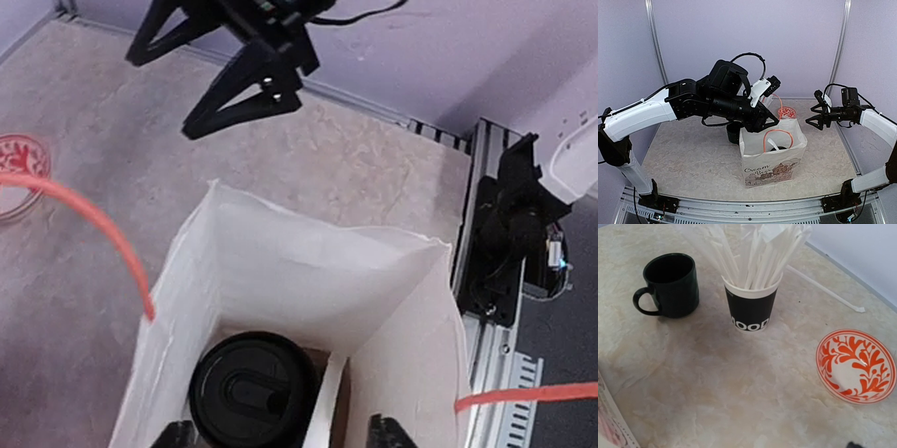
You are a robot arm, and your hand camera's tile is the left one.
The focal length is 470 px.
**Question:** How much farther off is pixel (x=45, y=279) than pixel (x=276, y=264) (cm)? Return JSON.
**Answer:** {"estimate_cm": 18.9}

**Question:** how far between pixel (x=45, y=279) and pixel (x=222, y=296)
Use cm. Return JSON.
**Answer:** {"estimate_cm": 25.1}

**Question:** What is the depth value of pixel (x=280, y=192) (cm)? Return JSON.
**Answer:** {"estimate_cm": 53.3}

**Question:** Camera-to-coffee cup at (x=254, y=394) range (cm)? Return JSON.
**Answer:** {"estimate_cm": 28.5}

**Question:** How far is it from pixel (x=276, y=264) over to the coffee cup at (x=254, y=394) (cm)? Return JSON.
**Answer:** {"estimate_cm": 9.8}

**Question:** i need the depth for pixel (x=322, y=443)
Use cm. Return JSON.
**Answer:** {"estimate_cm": 21.7}

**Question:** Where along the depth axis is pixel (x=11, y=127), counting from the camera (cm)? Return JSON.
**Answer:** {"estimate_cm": 53.2}

